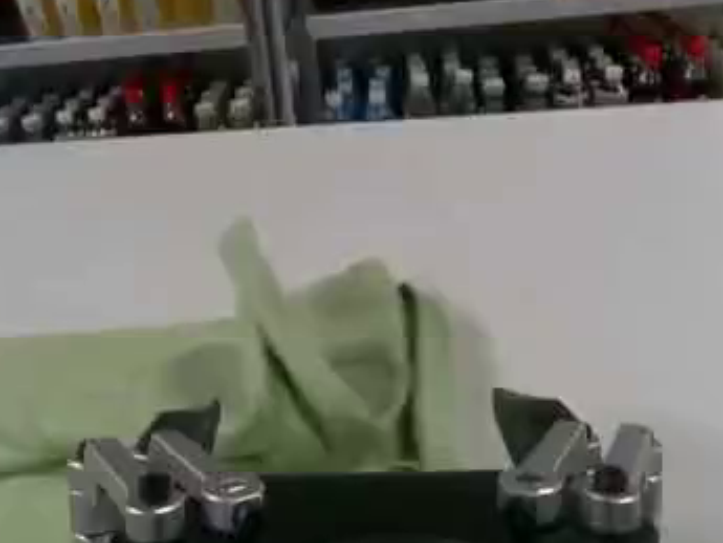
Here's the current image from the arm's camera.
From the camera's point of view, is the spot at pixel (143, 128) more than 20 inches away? Yes
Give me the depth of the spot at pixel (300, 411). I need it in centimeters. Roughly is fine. 30 centimeters
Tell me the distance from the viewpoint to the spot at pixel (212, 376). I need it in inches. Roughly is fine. 13 inches
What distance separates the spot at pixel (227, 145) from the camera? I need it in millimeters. 588 millimeters
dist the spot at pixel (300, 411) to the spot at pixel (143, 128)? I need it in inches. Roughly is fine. 46 inches
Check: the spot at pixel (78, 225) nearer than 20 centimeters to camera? No
